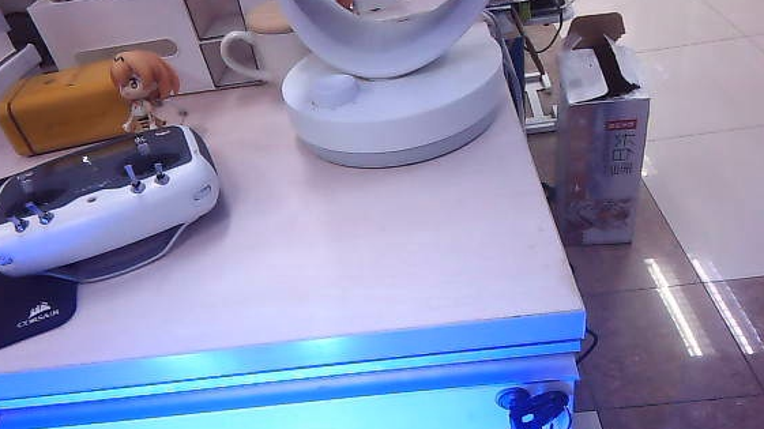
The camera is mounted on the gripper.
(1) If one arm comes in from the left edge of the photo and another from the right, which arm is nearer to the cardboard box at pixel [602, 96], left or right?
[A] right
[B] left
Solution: [A] right
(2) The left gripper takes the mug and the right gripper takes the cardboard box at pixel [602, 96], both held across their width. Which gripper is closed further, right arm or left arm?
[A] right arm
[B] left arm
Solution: [B] left arm
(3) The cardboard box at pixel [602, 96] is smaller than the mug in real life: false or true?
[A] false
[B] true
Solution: [A] false
